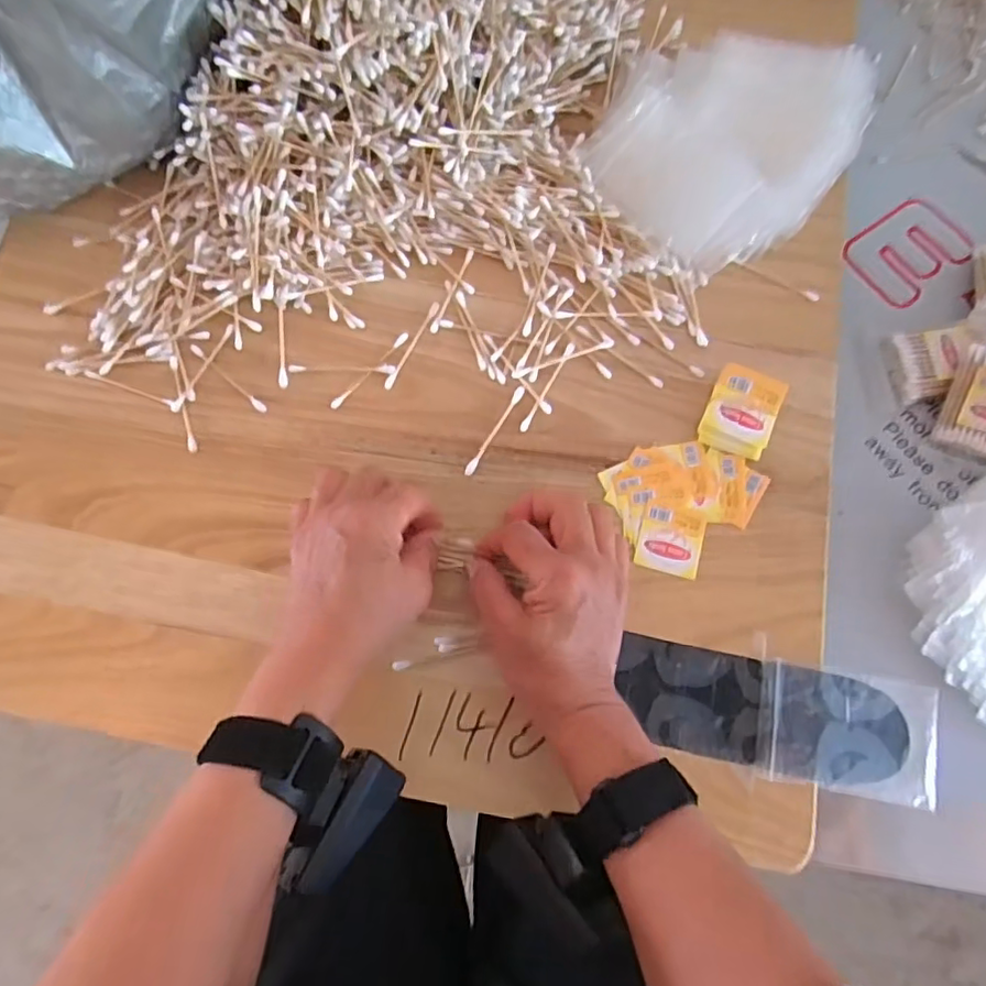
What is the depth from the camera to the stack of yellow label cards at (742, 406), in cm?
42.1
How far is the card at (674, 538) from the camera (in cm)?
41.3
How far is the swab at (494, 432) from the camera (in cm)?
42.7
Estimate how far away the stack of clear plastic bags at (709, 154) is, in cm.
46.1
